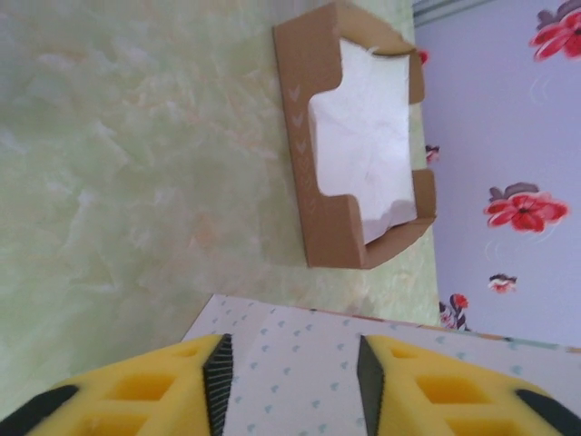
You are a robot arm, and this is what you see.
Input: Is the cardboard box @ (305, 40) less than 200 mm from the gripper's fingertips?
Options: No | Yes
Output: No
